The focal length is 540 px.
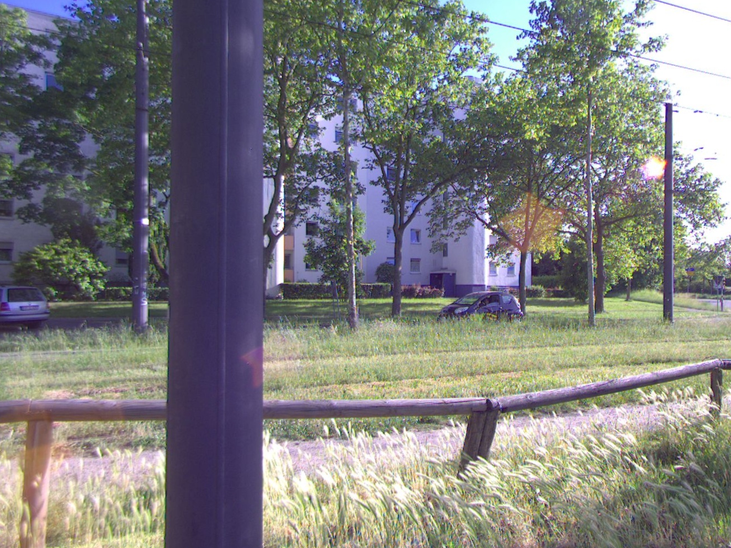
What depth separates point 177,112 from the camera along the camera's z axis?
1.87 metres

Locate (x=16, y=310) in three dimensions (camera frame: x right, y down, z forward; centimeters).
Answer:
(-1118, 117, 1908)

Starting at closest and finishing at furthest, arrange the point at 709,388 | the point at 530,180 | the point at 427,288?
the point at 709,388, the point at 530,180, the point at 427,288

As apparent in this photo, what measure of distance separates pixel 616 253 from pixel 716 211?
22.0 feet

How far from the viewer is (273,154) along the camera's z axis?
86.6 feet

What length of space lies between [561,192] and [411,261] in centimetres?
2216

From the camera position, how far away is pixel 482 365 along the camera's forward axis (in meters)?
9.04

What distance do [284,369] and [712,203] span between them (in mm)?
31011

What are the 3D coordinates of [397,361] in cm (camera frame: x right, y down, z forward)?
(53, 137, 878)

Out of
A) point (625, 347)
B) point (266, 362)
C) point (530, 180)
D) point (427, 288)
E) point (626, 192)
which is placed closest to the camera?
point (266, 362)

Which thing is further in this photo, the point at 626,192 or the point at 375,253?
the point at 375,253

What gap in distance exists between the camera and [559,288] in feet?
181

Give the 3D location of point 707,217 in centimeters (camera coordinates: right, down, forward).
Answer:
(2033, -325, 3021)

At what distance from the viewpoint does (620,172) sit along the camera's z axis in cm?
2837

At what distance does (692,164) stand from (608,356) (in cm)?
2571

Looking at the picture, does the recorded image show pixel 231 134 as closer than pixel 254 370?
Yes

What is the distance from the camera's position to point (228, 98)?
6.36 ft

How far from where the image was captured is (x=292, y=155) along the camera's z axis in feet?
76.3

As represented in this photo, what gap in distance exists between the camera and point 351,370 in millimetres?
8343

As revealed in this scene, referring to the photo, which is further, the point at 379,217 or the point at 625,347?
the point at 379,217

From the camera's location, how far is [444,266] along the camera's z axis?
5151 centimetres

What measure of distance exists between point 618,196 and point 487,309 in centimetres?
2017

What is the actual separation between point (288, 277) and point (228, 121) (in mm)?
43127
